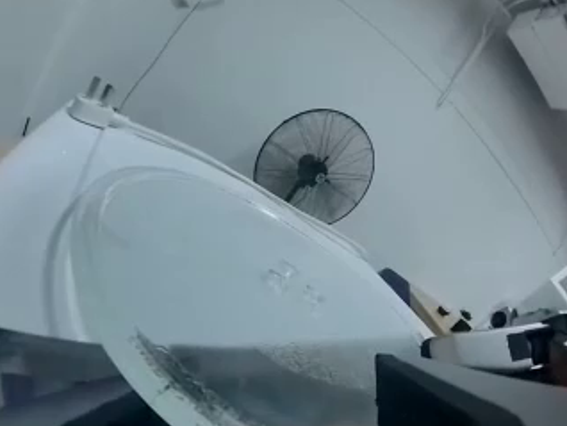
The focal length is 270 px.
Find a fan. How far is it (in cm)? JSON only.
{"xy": [314, 163], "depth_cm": 156.9}
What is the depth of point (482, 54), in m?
1.58
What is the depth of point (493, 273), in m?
2.34
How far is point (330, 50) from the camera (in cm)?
154.1
